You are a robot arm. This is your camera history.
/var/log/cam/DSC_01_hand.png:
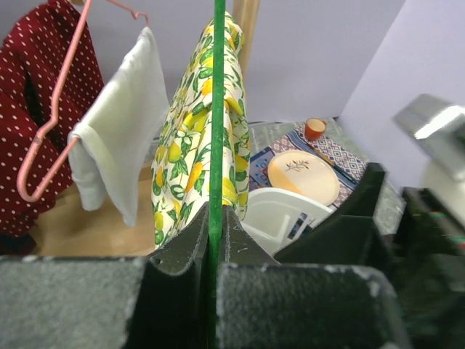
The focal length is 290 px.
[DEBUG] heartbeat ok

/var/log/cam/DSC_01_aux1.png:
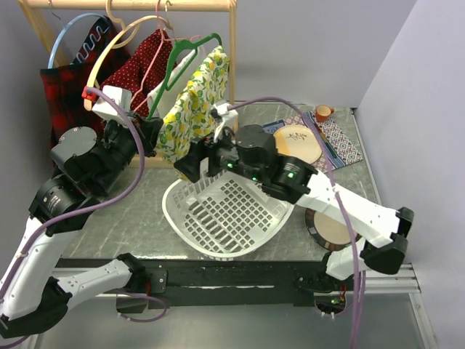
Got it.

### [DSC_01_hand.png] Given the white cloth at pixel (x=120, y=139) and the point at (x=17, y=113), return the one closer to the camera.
point at (x=17, y=113)

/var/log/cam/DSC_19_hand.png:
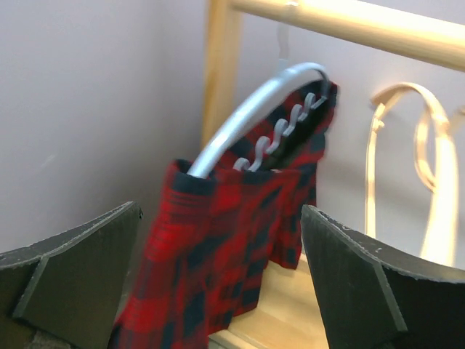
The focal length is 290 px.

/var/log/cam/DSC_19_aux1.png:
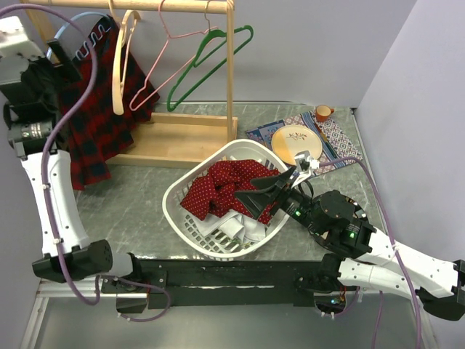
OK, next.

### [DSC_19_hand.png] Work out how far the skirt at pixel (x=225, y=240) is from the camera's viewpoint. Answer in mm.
325

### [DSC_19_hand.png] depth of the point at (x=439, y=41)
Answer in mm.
199

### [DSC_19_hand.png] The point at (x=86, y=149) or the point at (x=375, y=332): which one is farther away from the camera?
point at (x=86, y=149)

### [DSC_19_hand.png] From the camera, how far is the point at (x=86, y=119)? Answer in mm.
261

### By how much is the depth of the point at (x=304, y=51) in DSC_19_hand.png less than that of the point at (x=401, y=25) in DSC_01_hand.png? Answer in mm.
325

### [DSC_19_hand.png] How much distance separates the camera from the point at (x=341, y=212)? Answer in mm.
690

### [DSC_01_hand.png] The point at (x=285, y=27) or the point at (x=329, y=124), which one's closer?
point at (x=285, y=27)

